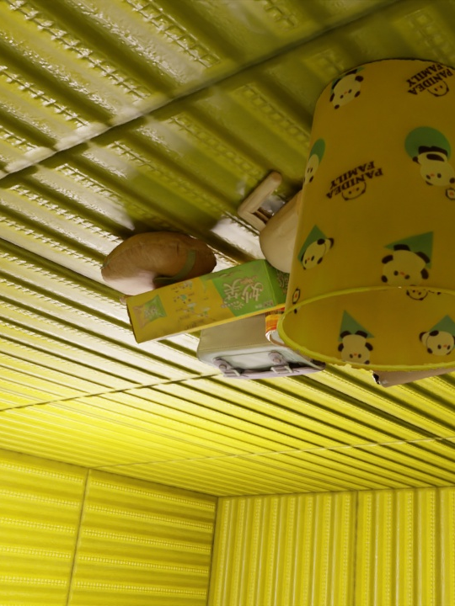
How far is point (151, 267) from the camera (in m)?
1.11
